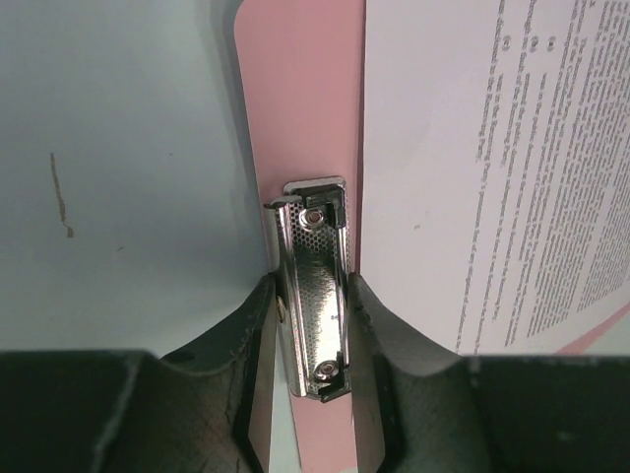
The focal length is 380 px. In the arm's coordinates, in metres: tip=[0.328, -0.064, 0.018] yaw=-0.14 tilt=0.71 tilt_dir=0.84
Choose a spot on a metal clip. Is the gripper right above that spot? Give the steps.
Metal clip: at (317, 297)
Spot straight below the gripper: (309, 285)
Offset right in the image ≈ -0.001 m
Offset up in the image ≈ -0.002 m
Image right, in the arm's axes = (cos(yaw), sin(yaw)) = (cos(-0.14), sin(-0.14)) = (0.990, -0.140)
Image up, in the arm's axes = (-sin(yaw), cos(yaw)) = (0.140, 0.990)
Move = offset right × image right + offset up × image up = -0.001 × (0.990, -0.140) + (-0.002) × (0.140, 0.990) = (-0.001, -0.002) m
Goal = tip + move = (0.328, -0.064) + (-0.001, -0.002) = (0.327, -0.066) m
Distance to move = √((-0.001)² + (-0.002)²) = 0.002 m
Lined up (within 0.02 m)? 0.002 < 0.02, so yes
